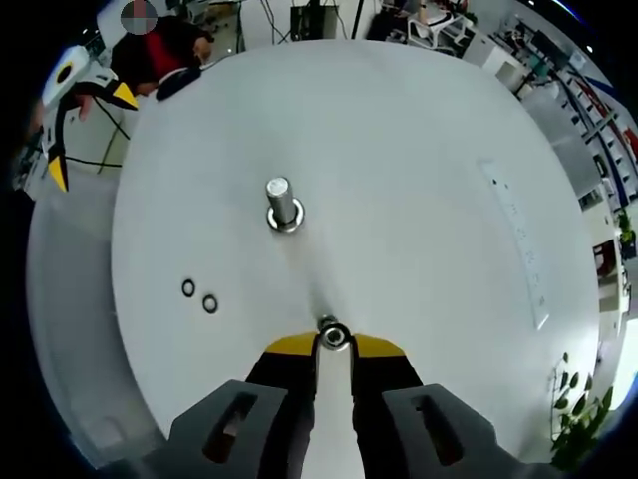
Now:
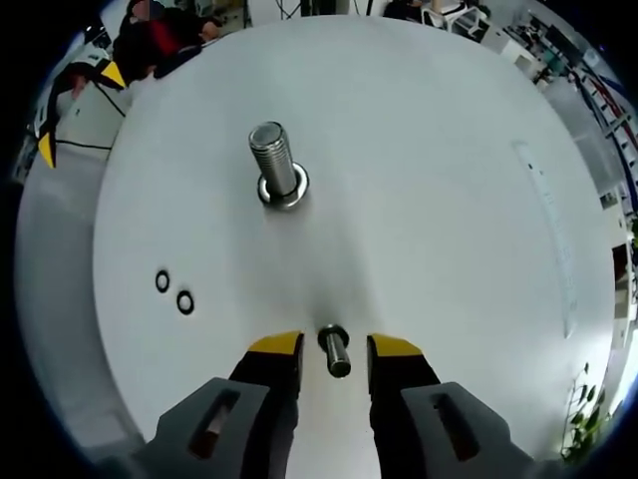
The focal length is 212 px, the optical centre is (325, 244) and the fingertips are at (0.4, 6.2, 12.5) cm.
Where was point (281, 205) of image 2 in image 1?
[284, 230]
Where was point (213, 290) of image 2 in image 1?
[233, 295]
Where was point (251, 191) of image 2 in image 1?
[260, 216]
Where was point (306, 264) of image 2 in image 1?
[306, 276]
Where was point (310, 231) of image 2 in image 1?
[308, 250]
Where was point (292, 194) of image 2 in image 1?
[292, 221]
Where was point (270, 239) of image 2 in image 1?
[277, 256]
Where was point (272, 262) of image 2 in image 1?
[280, 274]
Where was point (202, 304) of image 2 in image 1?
[225, 305]
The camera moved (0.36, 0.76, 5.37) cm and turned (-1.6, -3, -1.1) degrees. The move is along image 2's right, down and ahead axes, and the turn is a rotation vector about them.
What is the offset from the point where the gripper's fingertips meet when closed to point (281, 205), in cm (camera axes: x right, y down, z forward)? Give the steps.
In image 1: (284, 230)
Lens distortion: small
Without the rotation = (284, 230) rotated by (1.6, 3, 1.1) degrees = (296, 224)
Disparity in y = 224 - 205 = 19 px
Pixels from centre = 224 - 244 = -20 px
Depth = (focal length * move down - pixels from centre * move ahead) / disparity = (212 * 0.76 - (-20) * 5.37) / 19 = (161.12 - (-107.4)) / 19 = 268.52 / 19 = 14.1 cm
Right of the camera = (x - centre x) * depth / focal length = (281 - 325) * 14.1 / 212 = -2.9 cm
Down from the camera = (y - centre y) * depth / focal length = (205 - 244) * 14.1 / 212 = -2.6 cm
From the fingertips = (right, down, depth) - fingertips = (-2.9, -2.6, 14.1) - (0.4, 6.2, 12.5) = (-3.3, -8.8, 1.6) cm
Between the fingers? no
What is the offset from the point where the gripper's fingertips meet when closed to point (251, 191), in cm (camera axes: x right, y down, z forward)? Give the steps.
In image 1: (260, 216)
Lens distortion: too large to triangulate
Depth ≈ 15.5 cm
Right of the camera ≈ -5.8 cm
Down from the camera ≈ -4.2 cm
From the fingertips = (right, down, depth) - fingertips = (-5.8, -4.2, 15.5) - (0.4, 6.2, 12.5) = (-6.2, -10.4, 3.0) cm
Between the fingers? no
